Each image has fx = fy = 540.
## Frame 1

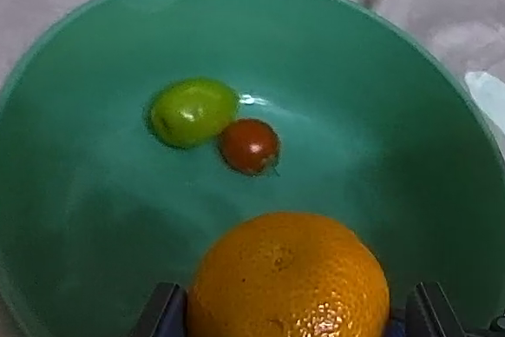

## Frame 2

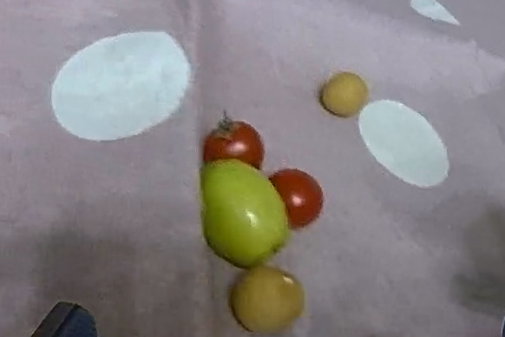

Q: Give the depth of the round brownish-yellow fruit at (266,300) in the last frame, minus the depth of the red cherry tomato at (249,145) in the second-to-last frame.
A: -6 cm.
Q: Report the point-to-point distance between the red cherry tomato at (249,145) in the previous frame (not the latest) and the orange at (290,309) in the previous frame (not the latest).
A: 16 cm.
